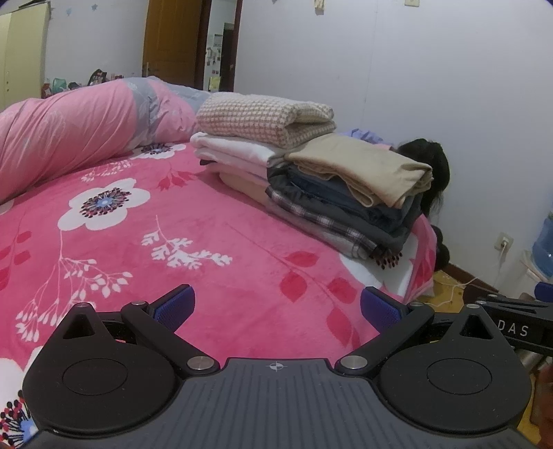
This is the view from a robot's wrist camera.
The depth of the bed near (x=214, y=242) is 16 inches.
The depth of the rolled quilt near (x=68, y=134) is 21 inches.
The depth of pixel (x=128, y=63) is 68 inches.
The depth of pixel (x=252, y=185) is 22 inches.
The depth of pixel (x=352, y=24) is 42 inches.
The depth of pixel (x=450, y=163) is 40 inches.
